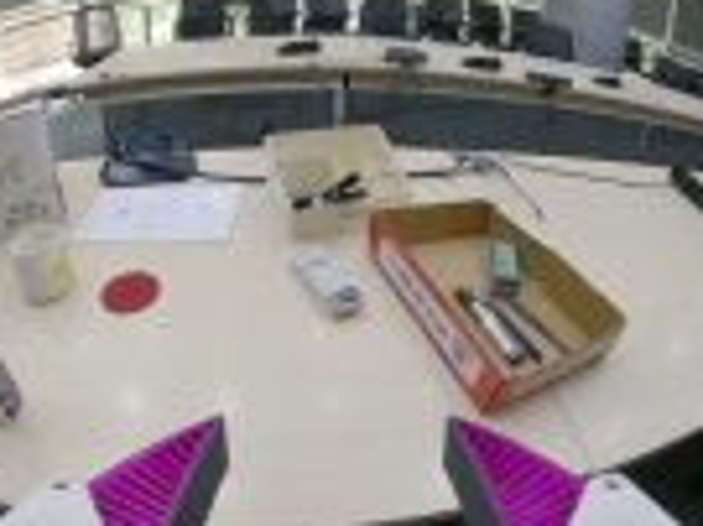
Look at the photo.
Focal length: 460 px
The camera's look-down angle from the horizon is 36 degrees.
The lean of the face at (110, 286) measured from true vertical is 90 degrees.
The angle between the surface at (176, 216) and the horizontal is 1 degree.
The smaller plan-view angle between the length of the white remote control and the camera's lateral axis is 63 degrees.
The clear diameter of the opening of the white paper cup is 0.08 m.
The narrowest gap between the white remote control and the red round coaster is 0.20 m.
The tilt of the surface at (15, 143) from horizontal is 87 degrees.
